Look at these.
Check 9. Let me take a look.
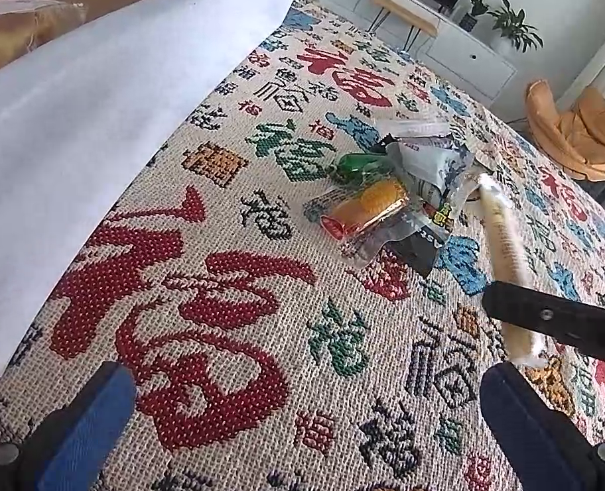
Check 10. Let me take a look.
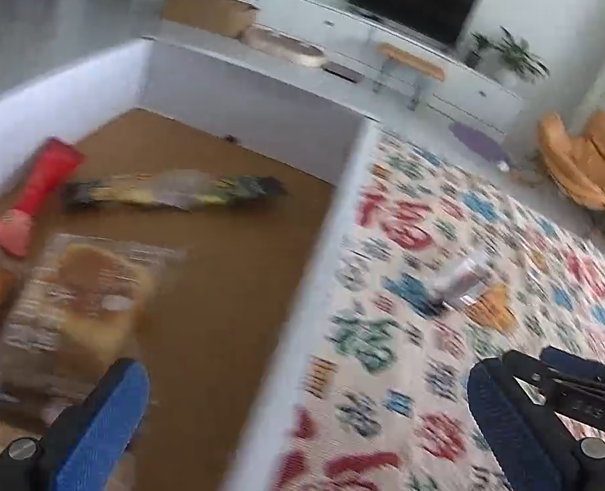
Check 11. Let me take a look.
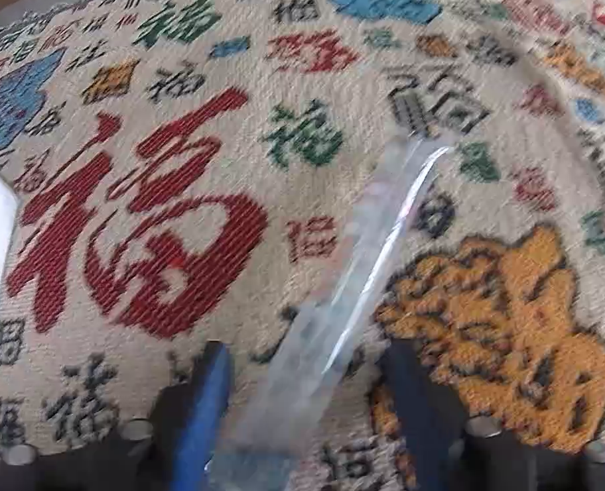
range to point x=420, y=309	130 mm.
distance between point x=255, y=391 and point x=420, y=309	59 mm.
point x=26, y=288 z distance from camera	143 mm.
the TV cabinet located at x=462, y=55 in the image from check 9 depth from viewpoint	2475 mm.
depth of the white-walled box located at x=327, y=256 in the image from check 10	252 mm.
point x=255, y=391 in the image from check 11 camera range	120 mm.
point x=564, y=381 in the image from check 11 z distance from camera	112 mm.
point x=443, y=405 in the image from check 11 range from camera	83 mm.
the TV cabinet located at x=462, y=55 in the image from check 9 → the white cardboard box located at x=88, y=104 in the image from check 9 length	2938 mm.
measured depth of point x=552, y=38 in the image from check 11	210 mm.
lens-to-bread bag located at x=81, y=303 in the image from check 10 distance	213 mm.
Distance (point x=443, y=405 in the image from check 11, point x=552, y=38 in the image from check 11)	256 mm.
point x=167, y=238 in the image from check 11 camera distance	150 mm.
